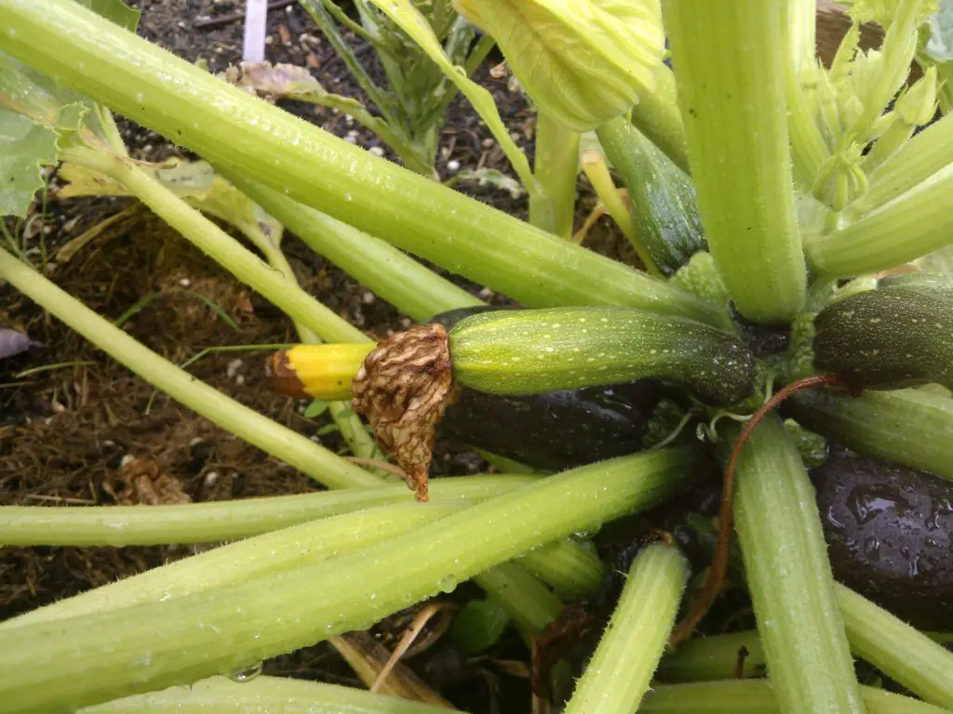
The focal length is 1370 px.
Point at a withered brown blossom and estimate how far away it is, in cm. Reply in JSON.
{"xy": [406, 396], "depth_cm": 53.5}
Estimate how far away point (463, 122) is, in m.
0.931
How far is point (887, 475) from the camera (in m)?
0.604
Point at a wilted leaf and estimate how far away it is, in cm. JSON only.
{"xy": [184, 188], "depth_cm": 76.6}
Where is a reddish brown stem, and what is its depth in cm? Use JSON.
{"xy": [728, 502], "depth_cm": 58.6}
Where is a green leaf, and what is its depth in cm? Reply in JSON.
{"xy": [479, 626], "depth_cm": 67.8}
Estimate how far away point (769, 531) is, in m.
0.564
